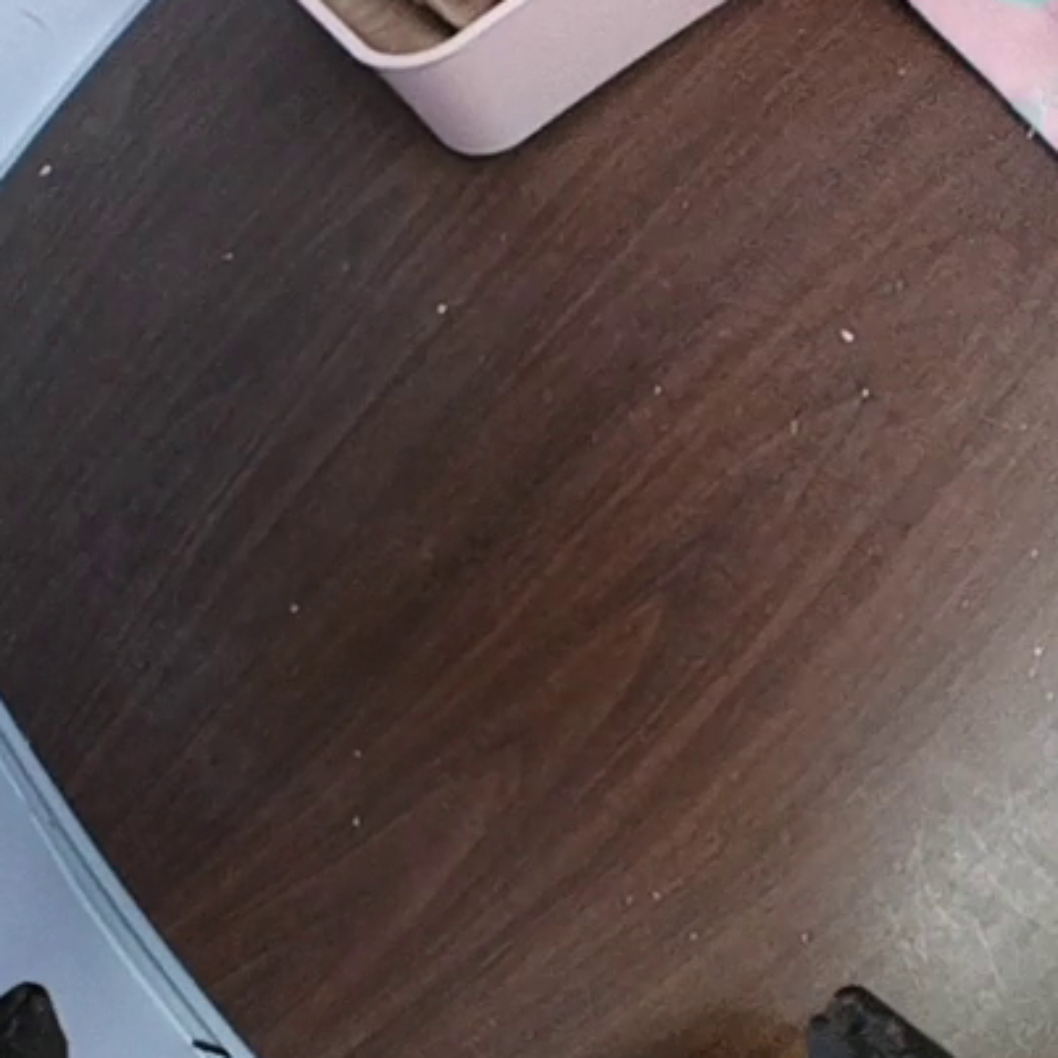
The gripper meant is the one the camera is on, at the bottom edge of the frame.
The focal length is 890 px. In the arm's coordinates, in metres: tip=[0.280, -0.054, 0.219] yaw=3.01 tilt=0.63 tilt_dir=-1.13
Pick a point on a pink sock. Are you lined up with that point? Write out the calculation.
Pink sock: pixel (1032, 11)
Where the gripper would land, going straight down: (665, 806)
Error right in the picture ≈ 0.175 m
Error up in the picture ≈ 0.302 m
Picture right, in the arm's axes = (cos(yaw), sin(yaw)) = (cos(3.01), sin(3.01)) = (-0.991, 0.131)
Picture up, in the arm's axes = (-sin(yaw), cos(yaw)) = (-0.131, -0.991)
Move = error right × picture right + error up × picture up = 0.175 × (-0.991, 0.131) + 0.302 × (-0.131, -0.991) = (-0.213, -0.276) m
Target = tip + move = (0.280, -0.054) + (-0.213, -0.276) = (0.067, -0.330) m
Length of the move = √((-0.213)² + (-0.276)²) = 0.349 m
Lined up (within 0.02 m)? 0.349 ≥ 0.02, so no
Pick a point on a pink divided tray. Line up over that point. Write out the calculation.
Pink divided tray: pixel (567, 27)
Where the gripper would land, going straight down: (665, 806)
Error right in the picture ≈ -0.013 m
Error up in the picture ≈ 0.264 m
Picture right, in the arm's axes = (cos(yaw), sin(yaw)) = (cos(3.01), sin(3.01)) = (-0.991, 0.131)
Picture up, in the arm's axes = (-sin(yaw), cos(yaw)) = (-0.131, -0.991)
Move = error right × picture right + error up × picture up = -0.013 × (-0.991, 0.131) + 0.264 × (-0.131, -0.991) = (-0.022, -0.263) m
Target = tip + move = (0.280, -0.054) + (-0.022, -0.263) = (0.258, -0.317) m
Length of the move = √((-0.022)² + (-0.263)²) = 0.264 m
Already lined up (within 0.02 m)? 0.264 ≥ 0.02, so no
